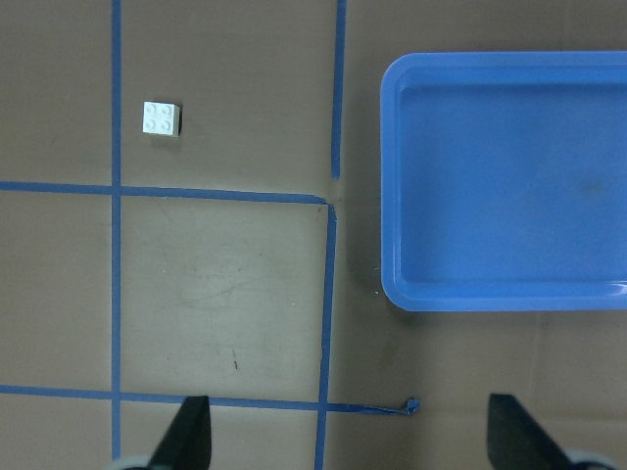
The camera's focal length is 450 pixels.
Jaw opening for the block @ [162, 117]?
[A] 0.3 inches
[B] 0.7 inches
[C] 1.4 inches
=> C
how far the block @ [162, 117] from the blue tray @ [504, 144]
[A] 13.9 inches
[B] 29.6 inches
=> A
